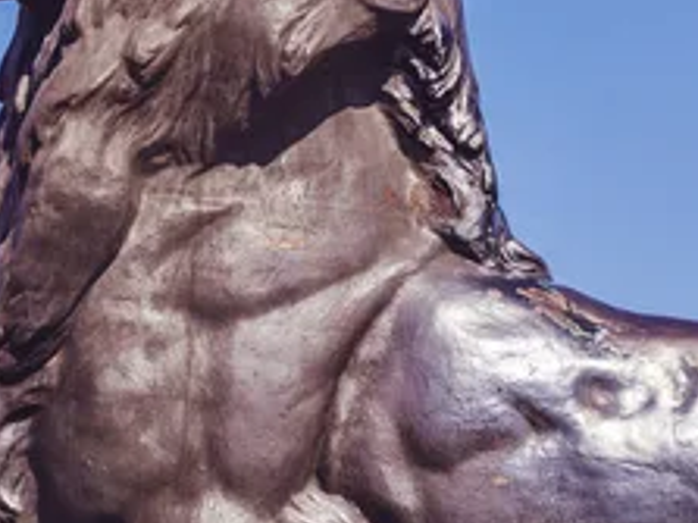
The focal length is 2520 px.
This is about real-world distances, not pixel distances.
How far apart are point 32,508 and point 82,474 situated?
0.18 meters

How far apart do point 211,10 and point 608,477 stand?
1131 millimetres

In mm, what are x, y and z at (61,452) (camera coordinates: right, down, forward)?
(-515, 342, 4609)

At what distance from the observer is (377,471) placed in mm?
4576

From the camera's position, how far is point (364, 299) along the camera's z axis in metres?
4.68

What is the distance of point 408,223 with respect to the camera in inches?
188

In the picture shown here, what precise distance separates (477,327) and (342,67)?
561 mm

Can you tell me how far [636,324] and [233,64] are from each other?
899 millimetres

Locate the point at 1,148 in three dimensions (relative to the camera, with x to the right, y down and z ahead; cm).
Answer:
(-67, -22, 494)

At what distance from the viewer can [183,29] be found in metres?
4.69

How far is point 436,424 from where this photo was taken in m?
4.56

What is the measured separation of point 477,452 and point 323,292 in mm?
412

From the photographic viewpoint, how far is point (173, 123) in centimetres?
467

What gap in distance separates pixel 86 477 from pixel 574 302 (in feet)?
3.16

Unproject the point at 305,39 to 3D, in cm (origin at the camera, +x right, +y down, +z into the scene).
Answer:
(-8, -41, 466)

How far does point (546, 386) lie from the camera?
15.1ft

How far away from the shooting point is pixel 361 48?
4.76 metres

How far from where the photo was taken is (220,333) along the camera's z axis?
15.1 ft
